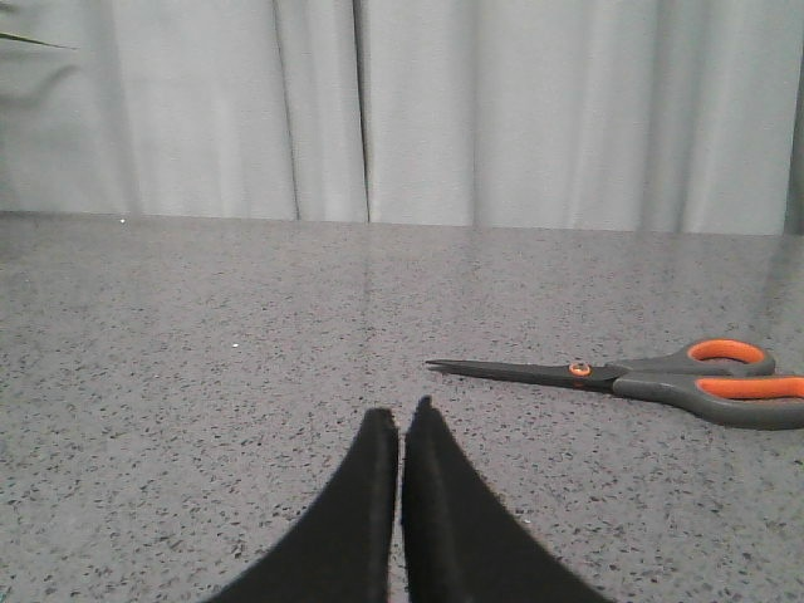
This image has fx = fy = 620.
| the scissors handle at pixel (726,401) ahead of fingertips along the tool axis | 15.5 cm |
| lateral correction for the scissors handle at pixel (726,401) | right |
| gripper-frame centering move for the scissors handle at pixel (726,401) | 15.4 cm right, then 8.6 cm down |
